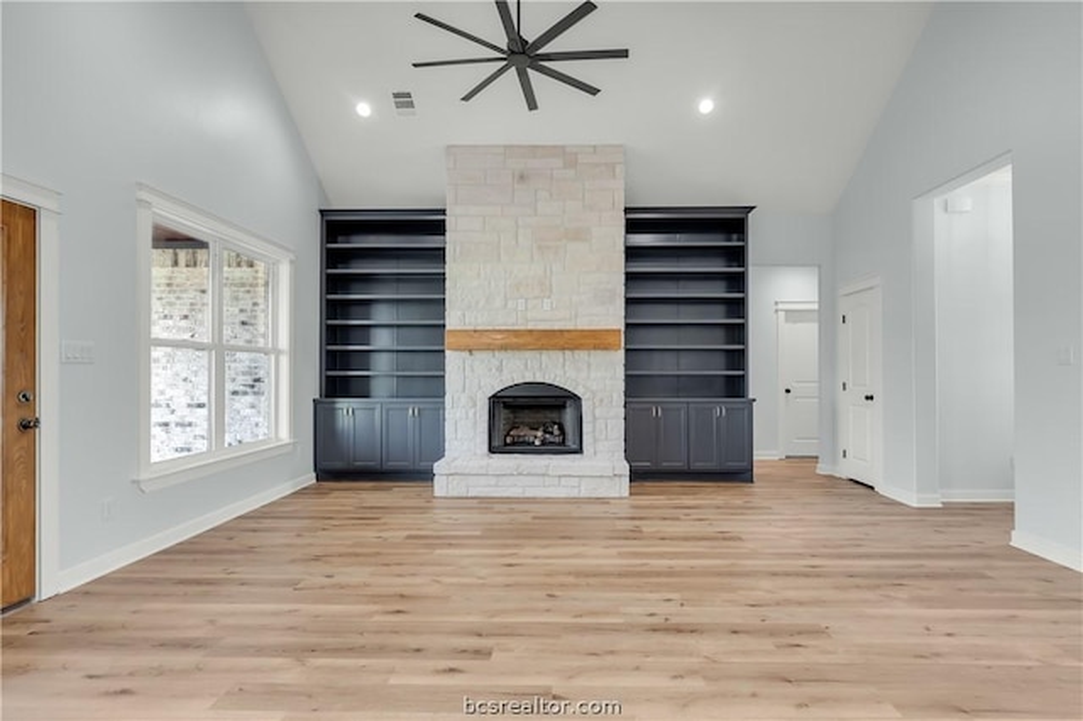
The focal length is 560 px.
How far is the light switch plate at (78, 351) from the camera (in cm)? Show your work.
Opposite edges: (61, 351), (95, 351)
Physical span: about 18.7 cm
Span in pixels = 95 - 61 = 34 px
Distance from the camera = focal length * physical span / span in pixels = 560 * 18.7 / 34 = 308.0 cm
